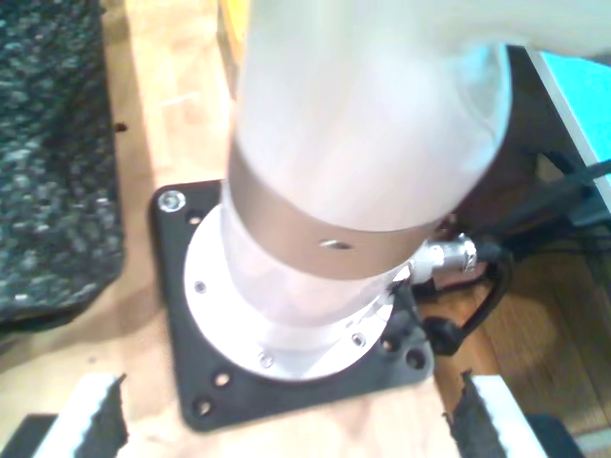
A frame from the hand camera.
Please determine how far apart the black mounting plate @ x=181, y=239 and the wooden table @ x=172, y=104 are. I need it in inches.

4

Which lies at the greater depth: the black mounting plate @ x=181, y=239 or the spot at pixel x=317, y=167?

black mounting plate @ x=181, y=239

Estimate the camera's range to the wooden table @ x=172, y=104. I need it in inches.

15

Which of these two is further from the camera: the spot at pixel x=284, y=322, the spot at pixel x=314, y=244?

spot at pixel x=284, y=322

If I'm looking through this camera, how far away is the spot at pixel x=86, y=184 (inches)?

10

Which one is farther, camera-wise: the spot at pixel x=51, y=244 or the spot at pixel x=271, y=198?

spot at pixel x=51, y=244

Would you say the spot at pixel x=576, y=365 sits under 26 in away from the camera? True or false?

False.

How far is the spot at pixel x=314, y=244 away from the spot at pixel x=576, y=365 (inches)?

47

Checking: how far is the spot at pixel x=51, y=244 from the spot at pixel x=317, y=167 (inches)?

5

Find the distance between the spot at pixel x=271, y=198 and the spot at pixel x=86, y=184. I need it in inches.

5

